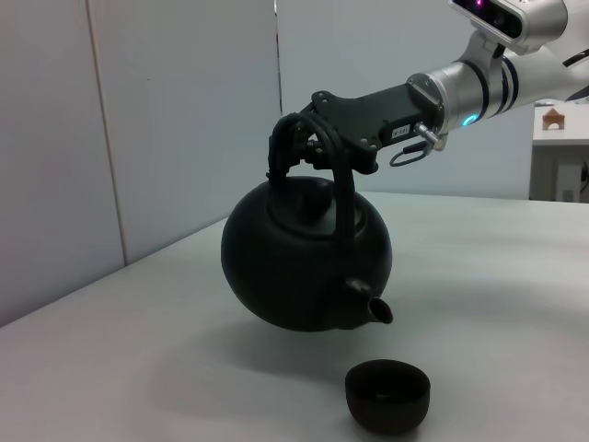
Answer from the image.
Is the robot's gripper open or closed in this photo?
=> The gripper is closed around the handle of the object it is holding.
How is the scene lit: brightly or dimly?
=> The scene is brightly lit, with soft shadows on the table.
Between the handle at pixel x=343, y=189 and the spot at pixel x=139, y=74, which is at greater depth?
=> spot at pixel x=139, y=74
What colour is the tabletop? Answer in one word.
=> White
